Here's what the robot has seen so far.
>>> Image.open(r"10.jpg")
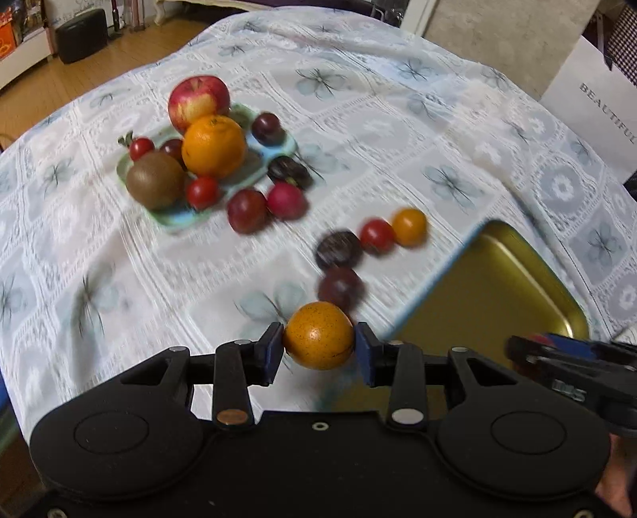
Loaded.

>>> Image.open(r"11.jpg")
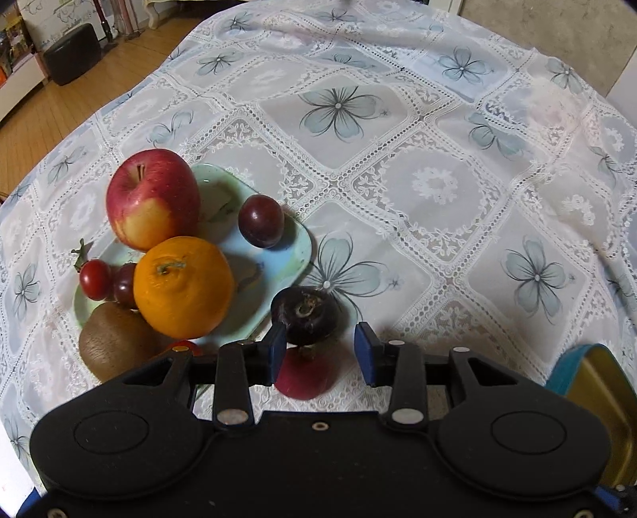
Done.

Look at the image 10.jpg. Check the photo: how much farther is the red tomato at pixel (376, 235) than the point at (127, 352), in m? Measured from the camera, the red tomato at pixel (376, 235) sits behind the point at (127, 352) by 0.066 m.
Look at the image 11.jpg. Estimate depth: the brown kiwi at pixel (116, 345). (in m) In camera coordinates, the brown kiwi at pixel (116, 345) has a depth of 0.150 m.
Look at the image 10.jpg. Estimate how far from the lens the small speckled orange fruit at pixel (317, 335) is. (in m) The camera is separated from the small speckled orange fruit at pixel (317, 335) by 0.133 m.
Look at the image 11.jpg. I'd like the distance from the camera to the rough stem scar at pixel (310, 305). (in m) The z-distance from the camera to the rough stem scar at pixel (310, 305) is 0.185 m.
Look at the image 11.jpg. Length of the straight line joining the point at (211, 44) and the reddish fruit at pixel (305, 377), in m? Measured in 3D, the distance from the point at (211, 44) to the reddish fruit at pixel (305, 377) is 0.575 m.
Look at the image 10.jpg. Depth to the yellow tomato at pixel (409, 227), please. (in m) The depth of the yellow tomato at pixel (409, 227) is 0.264 m.
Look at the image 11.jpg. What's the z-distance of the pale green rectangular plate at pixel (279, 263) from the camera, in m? The distance between the lens and the pale green rectangular plate at pixel (279, 263) is 0.221 m.
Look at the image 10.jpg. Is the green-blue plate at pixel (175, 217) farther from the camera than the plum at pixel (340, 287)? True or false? True.
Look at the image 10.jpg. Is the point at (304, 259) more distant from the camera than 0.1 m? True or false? True.
